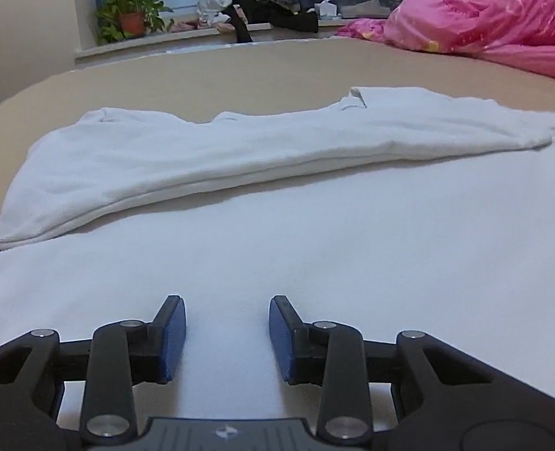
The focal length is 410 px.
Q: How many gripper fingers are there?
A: There are two gripper fingers.
Q: How much farther from the camera is point column 208, row 14 than the pink duvet at column 540, row 31 in cm? Answer in a sentence.
A: Along the optical axis, point column 208, row 14 is offset behind the pink duvet at column 540, row 31 by 107.9 centimetres.
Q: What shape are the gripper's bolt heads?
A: The bolt heads are round.
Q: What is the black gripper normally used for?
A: Grasping and holding objects
